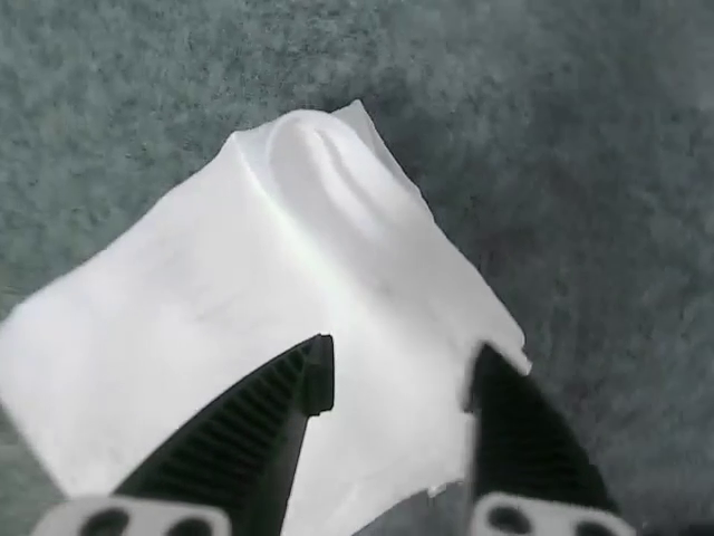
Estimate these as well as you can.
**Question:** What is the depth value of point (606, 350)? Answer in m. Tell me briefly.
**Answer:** The scene depth at point (606, 350) is 0.206 meters.

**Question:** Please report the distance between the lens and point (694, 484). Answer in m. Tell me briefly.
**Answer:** The range from the camera to point (694, 484) is 0.211 meters.

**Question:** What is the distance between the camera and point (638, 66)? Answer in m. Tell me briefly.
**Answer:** The camera sees point (638, 66) at a depth of 0.200 meters.

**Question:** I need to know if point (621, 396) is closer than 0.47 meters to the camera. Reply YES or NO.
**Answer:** YES

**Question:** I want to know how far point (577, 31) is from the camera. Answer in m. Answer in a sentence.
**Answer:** Relative to the camera, point (577, 31) sits at a depth of 0.199 meters.

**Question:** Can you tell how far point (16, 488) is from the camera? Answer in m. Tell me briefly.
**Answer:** Point (16, 488) is at a depth of 0.201 meters.

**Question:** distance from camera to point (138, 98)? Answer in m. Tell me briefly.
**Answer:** The picture puts point (138, 98) at a depth of 0.193 meters.

